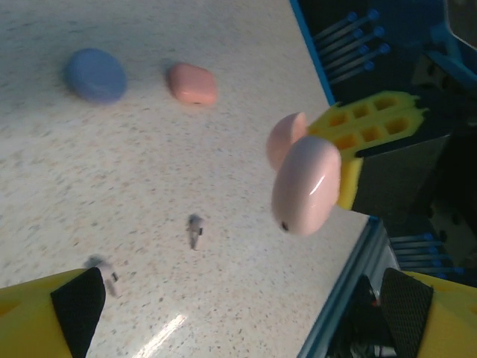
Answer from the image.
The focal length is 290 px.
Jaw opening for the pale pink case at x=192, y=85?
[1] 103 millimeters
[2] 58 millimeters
2
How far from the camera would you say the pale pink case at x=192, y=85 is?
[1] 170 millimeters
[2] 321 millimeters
2
